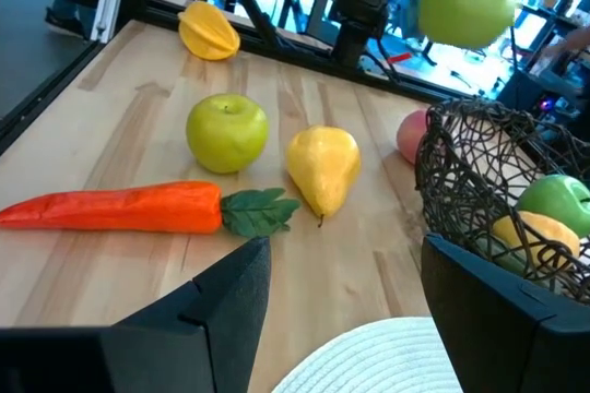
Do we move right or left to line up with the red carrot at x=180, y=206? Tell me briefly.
Left.
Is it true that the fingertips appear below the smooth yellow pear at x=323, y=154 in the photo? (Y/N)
Y.
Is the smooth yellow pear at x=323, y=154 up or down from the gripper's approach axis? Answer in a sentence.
It's down in the gripper's frame.
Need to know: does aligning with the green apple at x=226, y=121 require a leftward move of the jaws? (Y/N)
Y
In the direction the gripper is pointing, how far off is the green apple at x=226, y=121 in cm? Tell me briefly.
22.5 cm.
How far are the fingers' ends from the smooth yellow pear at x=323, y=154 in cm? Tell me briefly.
Looks like 24.1 cm.
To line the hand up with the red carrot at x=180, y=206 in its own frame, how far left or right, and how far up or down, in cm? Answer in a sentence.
Move the gripper 11.6 cm to the left and 4.3 cm down.
